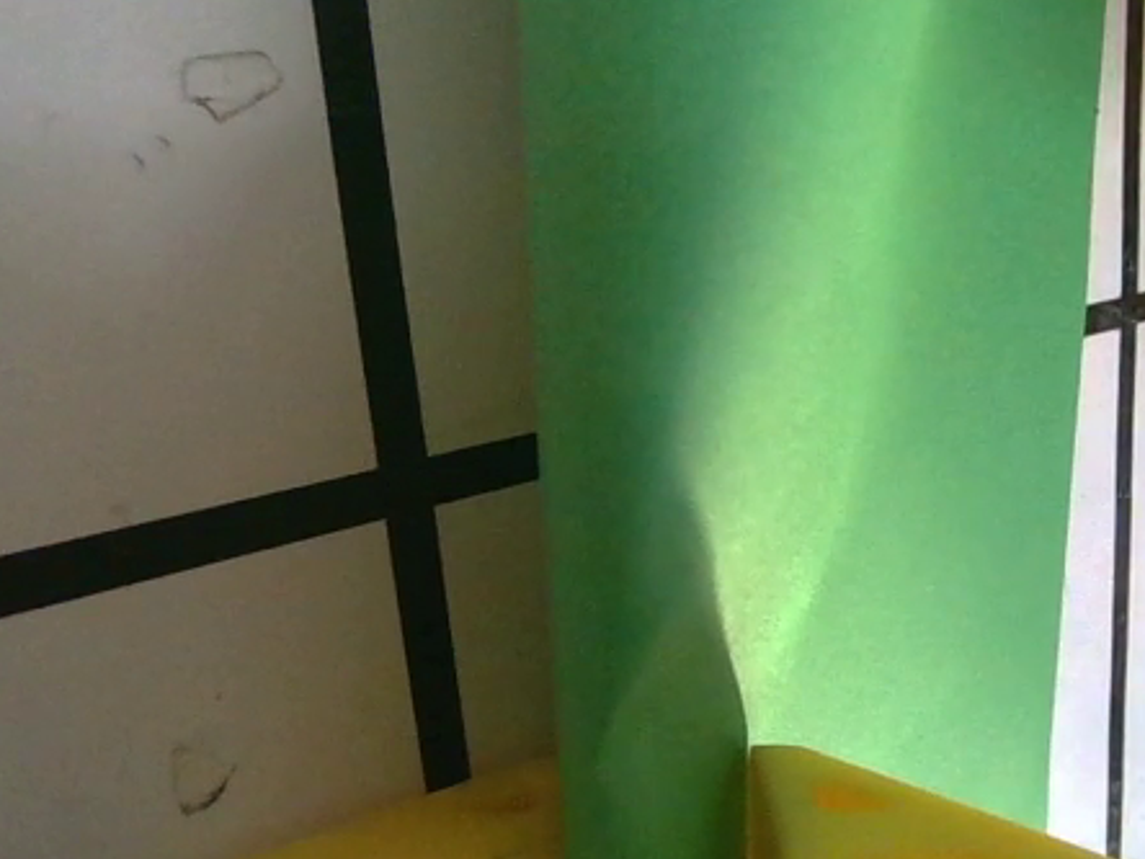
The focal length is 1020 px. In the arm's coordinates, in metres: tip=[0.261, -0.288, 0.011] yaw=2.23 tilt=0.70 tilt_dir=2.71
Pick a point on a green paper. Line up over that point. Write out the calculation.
Green paper: pixel (816, 14)
Spot straight below the gripper: (668, 792)
Gap right in the picture ≈ 0.018 m
Gap up in the picture ≈ 0.071 m
Picture right, in the arm's axes = (cos(yaw), sin(yaw)) = (cos(2.23), sin(2.23)) = (-0.612, 0.790)
Picture up, in the arm's axes = (-sin(yaw), cos(yaw)) = (-0.790, -0.612)
Move = gap right × picture right + gap up × picture up = 0.018 × (-0.612, 0.790) + 0.071 × (-0.790, -0.612) = (-0.067, -0.029) m
Target = tip + move = (0.261, -0.288) + (-0.067, -0.029) = (0.194, -0.317) m
Distance to move = √((-0.067)² + (-0.029)²) = 0.073 m
Lined up before moving (within 0.02 m)? 0.073 ≥ 0.02, so no
